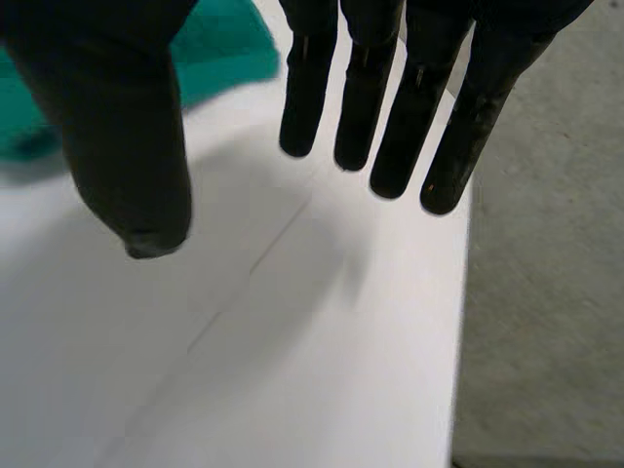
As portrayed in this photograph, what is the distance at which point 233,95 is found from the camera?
0.223m

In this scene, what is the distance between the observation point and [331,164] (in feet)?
0.825

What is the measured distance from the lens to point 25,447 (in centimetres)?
9.5

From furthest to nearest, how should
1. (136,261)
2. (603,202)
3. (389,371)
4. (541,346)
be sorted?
1. (541,346)
2. (603,202)
3. (389,371)
4. (136,261)

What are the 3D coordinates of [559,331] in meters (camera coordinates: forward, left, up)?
(0.759, -0.499, -0.202)

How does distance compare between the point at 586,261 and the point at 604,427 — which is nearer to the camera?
the point at 586,261

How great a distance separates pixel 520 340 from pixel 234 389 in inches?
33.10

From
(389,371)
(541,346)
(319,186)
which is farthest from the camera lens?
(541,346)

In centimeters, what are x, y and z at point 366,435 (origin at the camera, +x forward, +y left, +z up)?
(16.0, -2.4, -8.6)

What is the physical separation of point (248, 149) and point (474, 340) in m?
0.817

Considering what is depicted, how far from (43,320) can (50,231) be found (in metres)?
0.030

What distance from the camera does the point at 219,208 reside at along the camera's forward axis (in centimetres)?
17.3

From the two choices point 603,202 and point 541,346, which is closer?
point 603,202

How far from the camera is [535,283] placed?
0.722m

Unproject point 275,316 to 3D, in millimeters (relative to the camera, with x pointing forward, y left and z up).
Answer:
(162, 14, -36)

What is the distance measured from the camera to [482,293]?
78.0 cm

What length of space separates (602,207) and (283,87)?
59.9 cm

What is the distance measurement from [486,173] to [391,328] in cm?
53.4

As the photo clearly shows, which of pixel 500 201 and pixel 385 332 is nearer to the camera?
pixel 385 332

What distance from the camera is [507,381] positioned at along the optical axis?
0.882 metres

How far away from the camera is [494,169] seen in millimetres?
640

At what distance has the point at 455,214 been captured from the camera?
0.337 meters
